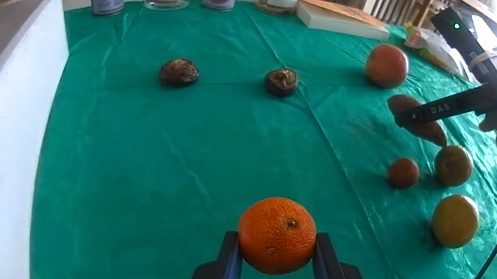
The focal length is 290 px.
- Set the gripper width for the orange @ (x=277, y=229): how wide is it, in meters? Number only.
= 0.032
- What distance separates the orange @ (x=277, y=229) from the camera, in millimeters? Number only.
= 116
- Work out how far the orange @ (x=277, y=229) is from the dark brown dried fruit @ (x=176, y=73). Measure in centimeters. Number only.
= 23.9
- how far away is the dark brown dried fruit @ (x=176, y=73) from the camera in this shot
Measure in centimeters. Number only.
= 28.8
